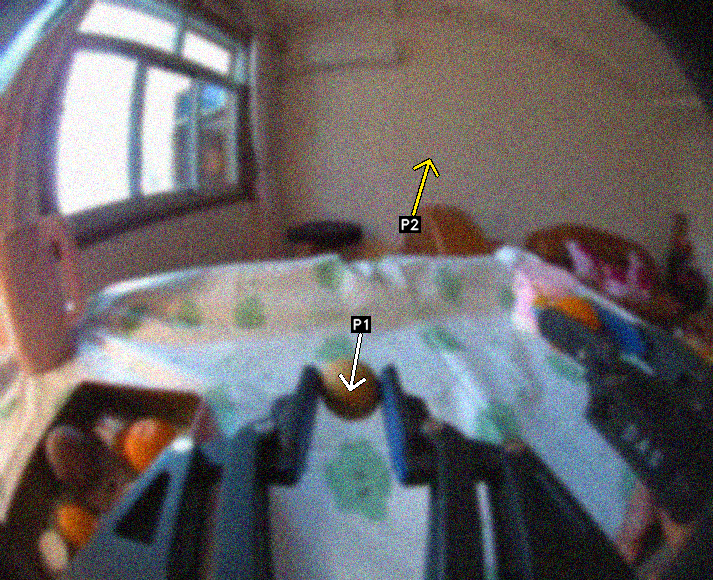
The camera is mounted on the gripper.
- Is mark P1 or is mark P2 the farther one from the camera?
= mark P2
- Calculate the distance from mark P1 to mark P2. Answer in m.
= 2.48
